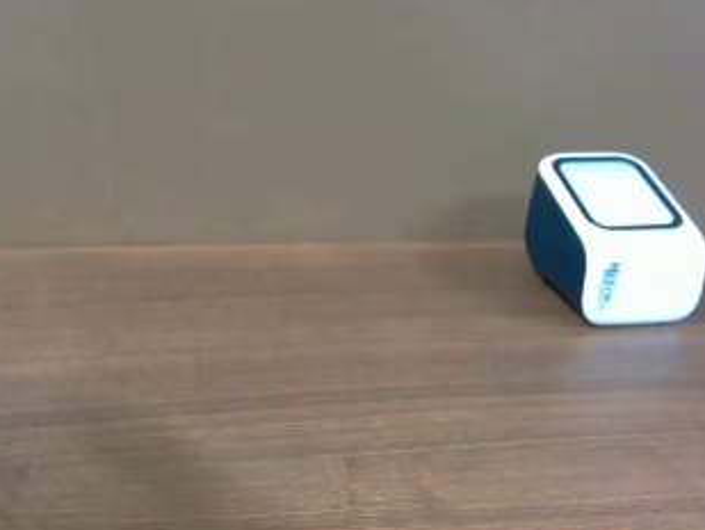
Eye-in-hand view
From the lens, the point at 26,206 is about 0.577 m away.
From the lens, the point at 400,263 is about 0.618 m away.
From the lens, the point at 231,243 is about 0.627 m away.
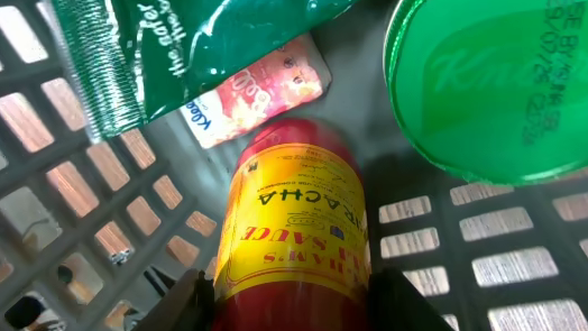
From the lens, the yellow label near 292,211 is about 0.101 m away.
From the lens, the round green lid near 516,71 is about 0.091 m away.
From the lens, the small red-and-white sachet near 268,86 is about 0.167 m away.
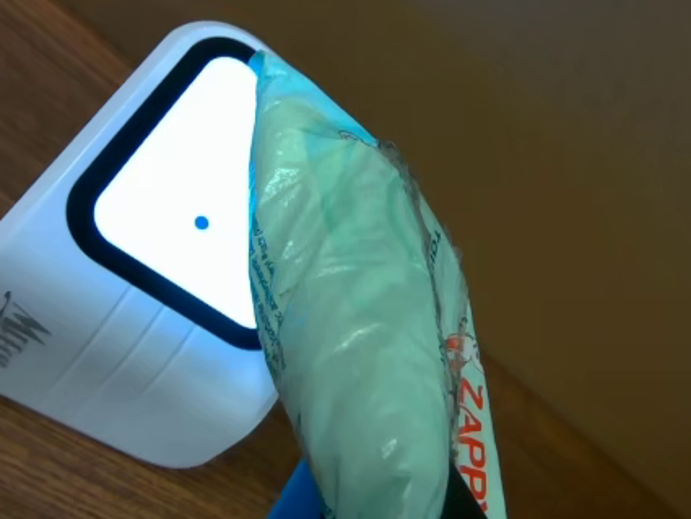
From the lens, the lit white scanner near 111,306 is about 0.145 m away.
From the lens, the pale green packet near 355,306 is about 0.079 m away.
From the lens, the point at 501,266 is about 0.288 m away.
